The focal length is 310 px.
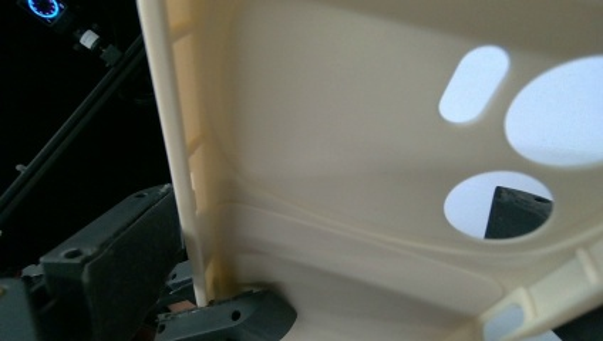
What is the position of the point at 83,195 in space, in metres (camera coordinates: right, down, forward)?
(-0.623, 0.073, 0.878)

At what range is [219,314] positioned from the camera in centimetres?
9.9

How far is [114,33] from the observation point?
0.852 m

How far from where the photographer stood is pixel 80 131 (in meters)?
0.832

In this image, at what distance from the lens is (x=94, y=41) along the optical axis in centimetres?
82.6

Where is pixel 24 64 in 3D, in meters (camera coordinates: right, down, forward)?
(-0.715, -0.273, 0.796)

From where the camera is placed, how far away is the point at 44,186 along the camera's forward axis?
825 millimetres

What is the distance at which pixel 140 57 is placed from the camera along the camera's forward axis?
34.08 inches

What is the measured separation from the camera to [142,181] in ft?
3.123

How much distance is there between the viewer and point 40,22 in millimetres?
788

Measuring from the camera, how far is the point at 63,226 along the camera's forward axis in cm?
86.5

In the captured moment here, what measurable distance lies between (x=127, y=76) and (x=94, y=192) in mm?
349

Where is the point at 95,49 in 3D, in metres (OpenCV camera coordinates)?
(-0.558, -0.330, 0.835)
